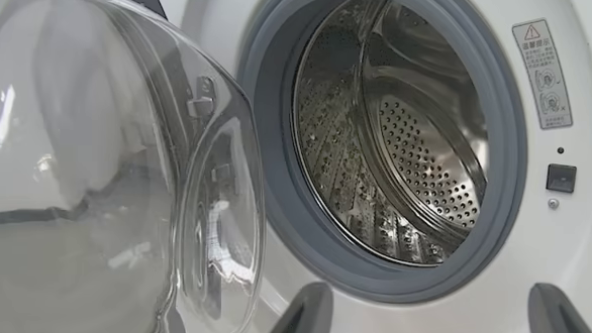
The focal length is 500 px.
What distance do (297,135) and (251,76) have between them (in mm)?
114

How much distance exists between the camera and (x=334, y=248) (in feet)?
1.920

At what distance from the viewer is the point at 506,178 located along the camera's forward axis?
38.5 centimetres

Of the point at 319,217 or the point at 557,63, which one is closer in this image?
the point at 557,63

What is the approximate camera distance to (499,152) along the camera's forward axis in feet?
1.251

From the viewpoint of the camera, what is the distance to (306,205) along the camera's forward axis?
2.016ft

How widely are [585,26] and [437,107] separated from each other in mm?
448

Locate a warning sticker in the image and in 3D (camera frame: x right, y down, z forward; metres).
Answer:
[543, 74], at (0.183, -0.071, 0.350)

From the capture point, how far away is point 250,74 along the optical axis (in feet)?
1.790

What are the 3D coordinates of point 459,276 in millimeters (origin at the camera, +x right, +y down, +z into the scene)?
(151, 103, 442)

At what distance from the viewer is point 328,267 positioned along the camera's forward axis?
56.0 cm

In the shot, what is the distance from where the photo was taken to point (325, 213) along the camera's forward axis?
632mm

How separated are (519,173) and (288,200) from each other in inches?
11.47

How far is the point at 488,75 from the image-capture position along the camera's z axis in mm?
376

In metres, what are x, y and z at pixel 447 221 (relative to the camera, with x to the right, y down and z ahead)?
(0.243, 0.088, 0.779)

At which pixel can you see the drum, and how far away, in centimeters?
[395,148], 82.3 centimeters

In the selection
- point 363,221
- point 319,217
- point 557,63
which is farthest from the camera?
point 363,221

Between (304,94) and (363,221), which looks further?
(363,221)

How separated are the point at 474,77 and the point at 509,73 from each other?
0.092 ft
